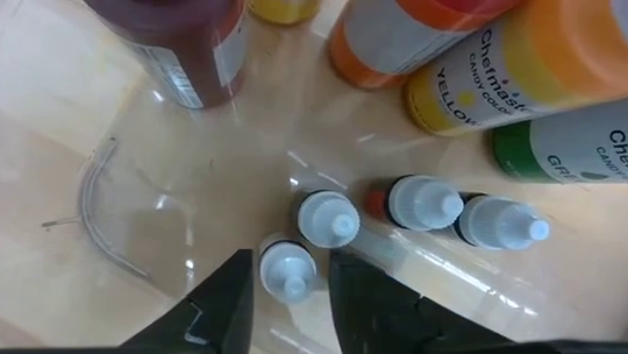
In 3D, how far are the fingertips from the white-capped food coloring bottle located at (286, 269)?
0.5 cm.
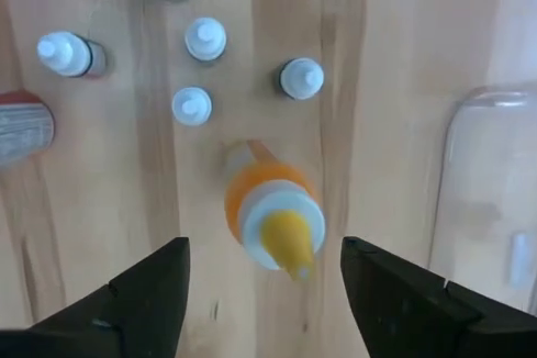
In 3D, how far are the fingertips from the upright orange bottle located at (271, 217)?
1.3 cm.
